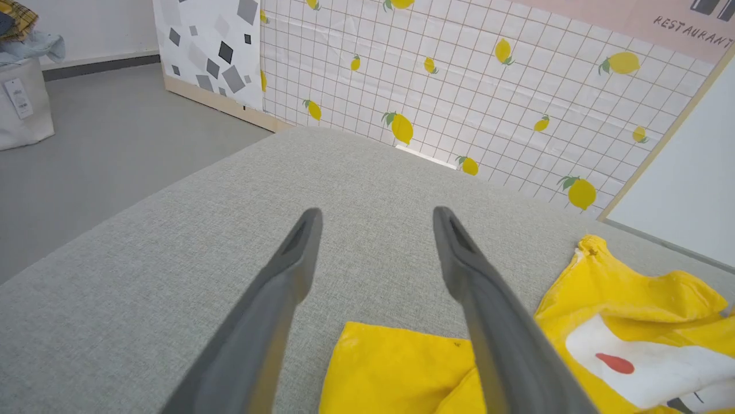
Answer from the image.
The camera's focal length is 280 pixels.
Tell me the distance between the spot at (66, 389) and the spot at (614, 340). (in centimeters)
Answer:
37.9 cm or so.
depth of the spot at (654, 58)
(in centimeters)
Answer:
Depth: 63.0 cm.
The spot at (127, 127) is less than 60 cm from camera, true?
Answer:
No.
